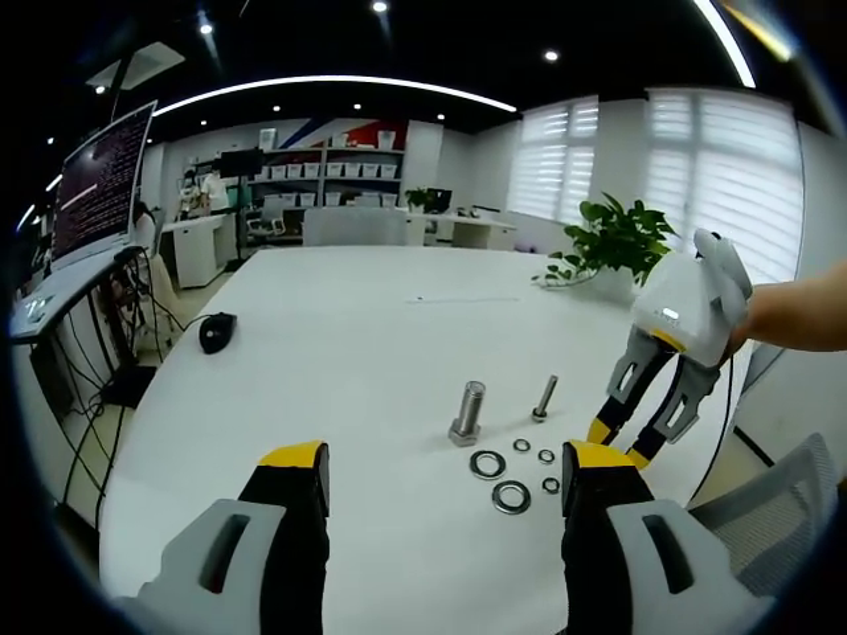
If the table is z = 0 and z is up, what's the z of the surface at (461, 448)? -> Around 0.0 centimetres.
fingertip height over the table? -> Around 11.5 centimetres.
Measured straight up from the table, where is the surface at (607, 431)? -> Around 7.4 centimetres.
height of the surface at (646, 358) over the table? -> Around 13.8 centimetres.
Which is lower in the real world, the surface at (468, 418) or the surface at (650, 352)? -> The surface at (468, 418).
